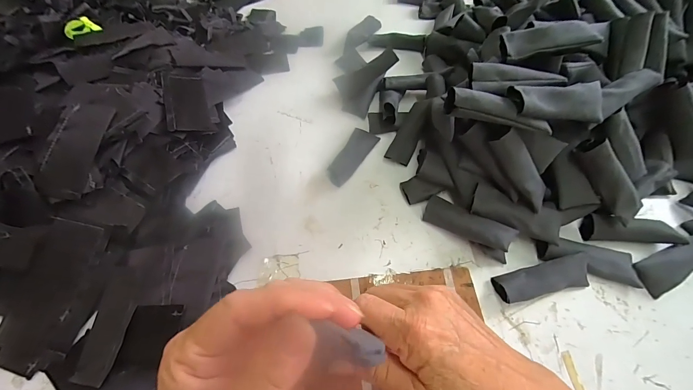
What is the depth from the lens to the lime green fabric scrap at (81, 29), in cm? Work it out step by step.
Edges: (65, 35), (98, 25)
Physical size parallel to the image plane ≈ 5.9 cm
Apparent size = √((98 − 65)² + (35 − 25)²) = 34 px
Focal length ≈ 320 px
Distance = focal length × physical size ÷ apparent size = 320 × 5.9 ÷ 34 = 55.5 cm
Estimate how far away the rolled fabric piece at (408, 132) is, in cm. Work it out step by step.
Edges: (426, 99), (394, 162)
Physical size parallel to the image plane ≈ 10.2 cm
Apparent size = √((426 − 394)² + (162 − 99)²) = 71 px
Distance = focal length × physical size ÷ apparent size = 320 × 10.2 ÷ 71 = 46.0 cm
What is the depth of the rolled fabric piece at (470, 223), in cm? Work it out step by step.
Edges: (426, 207), (511, 242)
Physical size parallel to the image plane ≈ 11.2 cm
Apparent size = √((511 − 426)² + (242 − 207)²) = 92 px
Distance = focal length × physical size ÷ apparent size = 320 × 11.2 ÷ 92 = 39.0 cm
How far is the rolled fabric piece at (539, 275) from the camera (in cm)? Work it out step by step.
Edges: (494, 290), (586, 269)
Physical size parallel to the image plane ≈ 10.7 cm
Apparent size = √((586 − 494)² + (290 − 269)²) = 94 px
Distance = focal length × physical size ÷ apparent size = 320 × 10.7 ÷ 94 = 36.4 cm
